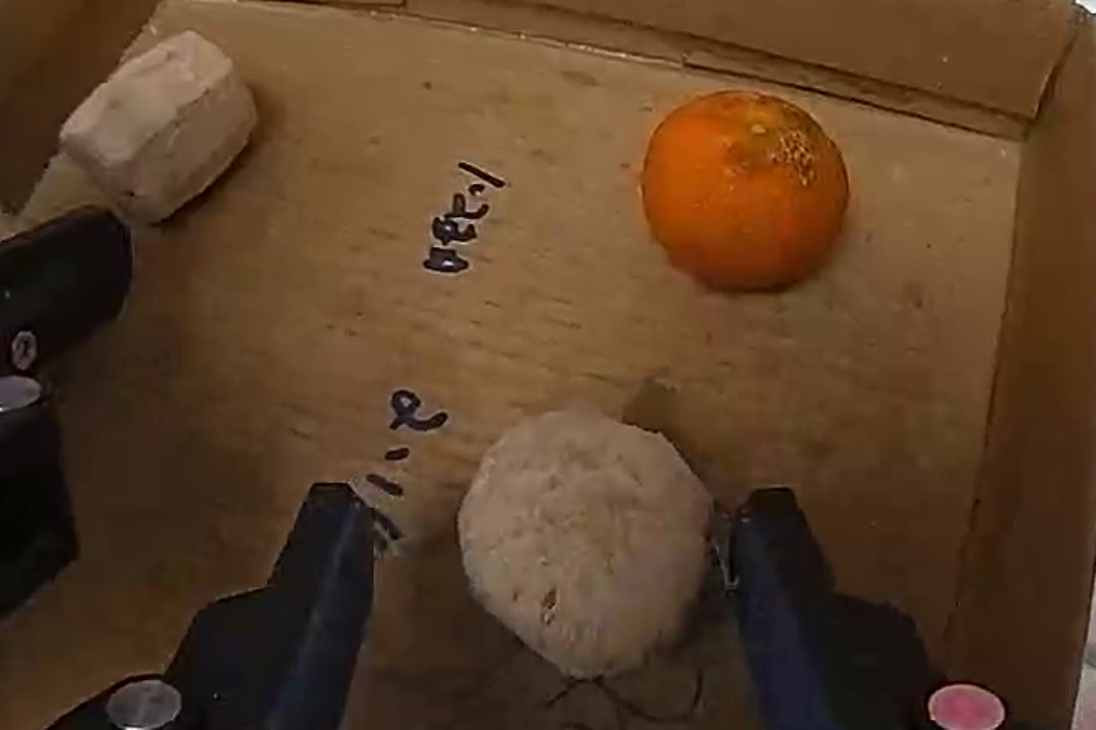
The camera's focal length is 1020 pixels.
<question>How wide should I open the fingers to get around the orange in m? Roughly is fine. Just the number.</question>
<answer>0.03</answer>
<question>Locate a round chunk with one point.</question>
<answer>[587, 541]</answer>
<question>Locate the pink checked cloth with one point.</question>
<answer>Not in this picture.</answer>
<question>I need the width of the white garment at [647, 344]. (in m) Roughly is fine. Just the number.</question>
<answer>Not in the image.</answer>
